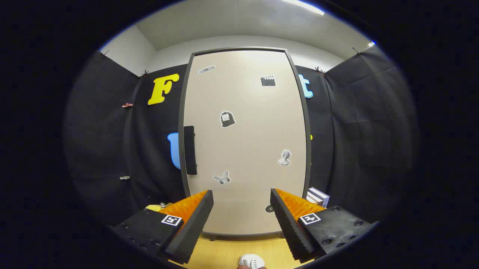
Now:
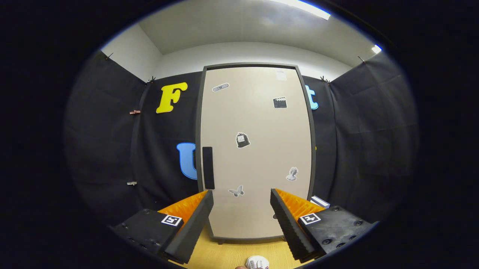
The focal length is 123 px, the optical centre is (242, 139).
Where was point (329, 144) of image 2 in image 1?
[325, 134]
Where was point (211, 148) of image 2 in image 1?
[193, 127]
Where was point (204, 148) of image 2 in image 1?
[185, 128]
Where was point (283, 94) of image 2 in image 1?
[271, 73]
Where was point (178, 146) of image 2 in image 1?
[169, 137]
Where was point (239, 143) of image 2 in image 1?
[224, 122]
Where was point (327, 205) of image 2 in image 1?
[326, 198]
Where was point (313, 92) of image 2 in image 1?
[307, 81]
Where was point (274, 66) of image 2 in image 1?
[263, 49]
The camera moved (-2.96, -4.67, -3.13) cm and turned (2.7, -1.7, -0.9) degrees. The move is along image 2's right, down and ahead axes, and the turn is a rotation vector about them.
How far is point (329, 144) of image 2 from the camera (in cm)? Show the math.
In image 1: (325, 134)
Lens distortion: too large to triangulate
Estimated depth: about 83.8 cm
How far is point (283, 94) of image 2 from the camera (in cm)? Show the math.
In image 1: (271, 73)
Lens distortion: too large to triangulate
Estimated depth: about 35.8 cm
